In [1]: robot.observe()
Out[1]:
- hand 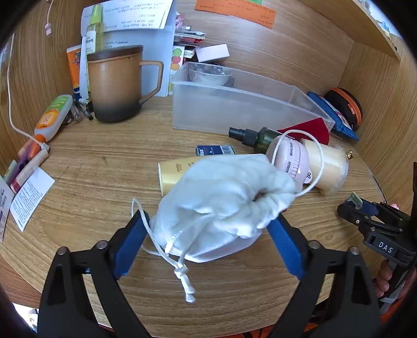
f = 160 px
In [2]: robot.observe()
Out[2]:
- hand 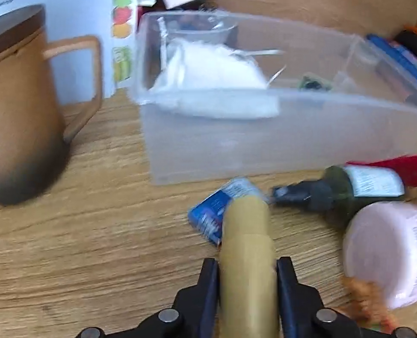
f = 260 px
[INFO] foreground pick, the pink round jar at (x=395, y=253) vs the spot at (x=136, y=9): pink round jar at (x=395, y=253)
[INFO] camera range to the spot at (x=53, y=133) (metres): 0.153
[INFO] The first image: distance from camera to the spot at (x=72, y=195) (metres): 0.122
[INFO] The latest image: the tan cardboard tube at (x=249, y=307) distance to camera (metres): 0.087
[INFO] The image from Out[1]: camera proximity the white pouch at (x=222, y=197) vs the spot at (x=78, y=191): white pouch at (x=222, y=197)
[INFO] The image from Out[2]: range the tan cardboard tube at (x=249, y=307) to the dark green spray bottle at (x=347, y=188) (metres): 0.096
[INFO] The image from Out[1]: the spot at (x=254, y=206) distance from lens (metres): 0.090
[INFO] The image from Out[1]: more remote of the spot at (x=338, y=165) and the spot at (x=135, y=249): spot at (x=338, y=165)
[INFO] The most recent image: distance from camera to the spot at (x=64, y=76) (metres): 0.217
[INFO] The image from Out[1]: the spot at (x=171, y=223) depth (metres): 0.087
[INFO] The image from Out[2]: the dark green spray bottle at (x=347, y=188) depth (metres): 0.141
